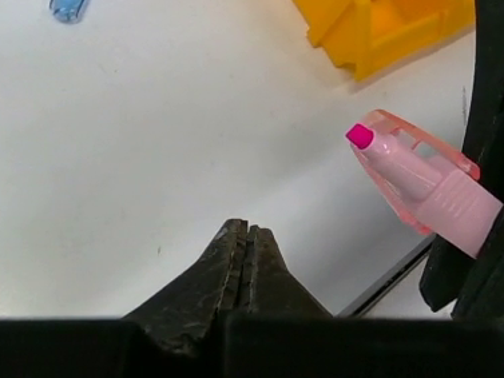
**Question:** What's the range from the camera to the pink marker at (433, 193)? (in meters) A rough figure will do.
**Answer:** 0.14

